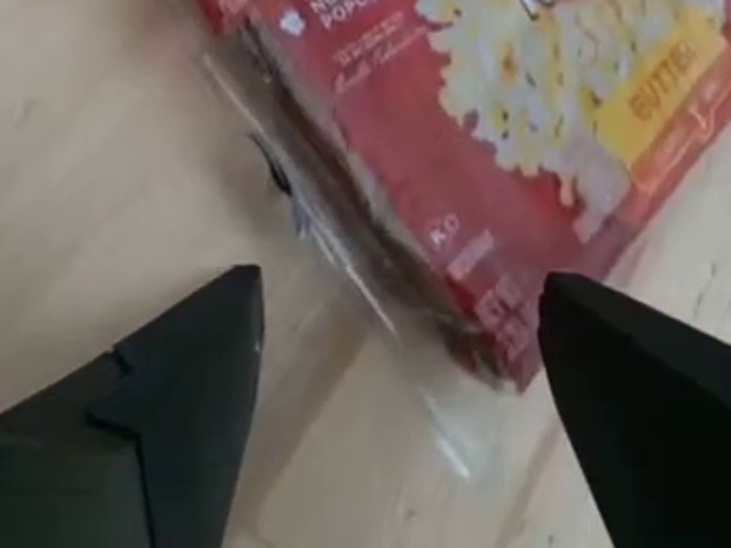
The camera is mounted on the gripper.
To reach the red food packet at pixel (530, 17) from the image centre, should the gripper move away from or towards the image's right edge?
Towards
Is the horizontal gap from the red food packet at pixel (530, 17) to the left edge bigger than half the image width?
Yes
